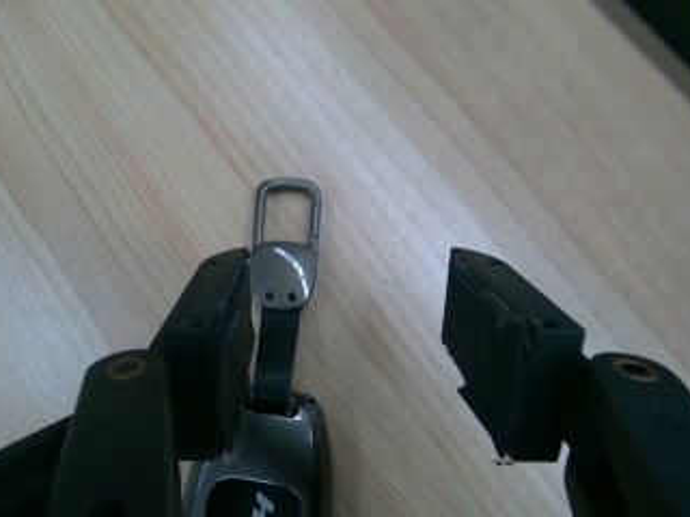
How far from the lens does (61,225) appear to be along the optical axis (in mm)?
150

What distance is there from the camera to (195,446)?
73 mm

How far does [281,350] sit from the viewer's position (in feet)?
0.448

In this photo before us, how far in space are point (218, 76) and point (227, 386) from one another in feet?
0.401

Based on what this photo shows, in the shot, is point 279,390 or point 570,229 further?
point 570,229

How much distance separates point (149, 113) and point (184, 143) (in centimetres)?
1.7

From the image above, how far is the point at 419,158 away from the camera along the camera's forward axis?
0.524 feet

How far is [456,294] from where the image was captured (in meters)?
0.097

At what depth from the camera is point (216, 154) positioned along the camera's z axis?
157 millimetres

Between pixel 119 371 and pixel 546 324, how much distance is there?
0.211 feet

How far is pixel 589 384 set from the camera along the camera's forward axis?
0.070 meters

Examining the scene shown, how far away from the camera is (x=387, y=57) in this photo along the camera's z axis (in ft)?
0.540

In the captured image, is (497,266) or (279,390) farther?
(279,390)

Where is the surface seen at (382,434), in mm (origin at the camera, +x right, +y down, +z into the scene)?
(11, 54, 146)

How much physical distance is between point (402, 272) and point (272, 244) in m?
0.043

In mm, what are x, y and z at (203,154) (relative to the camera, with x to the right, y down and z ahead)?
(-48, -36, 156)

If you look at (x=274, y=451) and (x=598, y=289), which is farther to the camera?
(x=598, y=289)

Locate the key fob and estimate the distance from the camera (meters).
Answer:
(270, 453), 0.126 meters
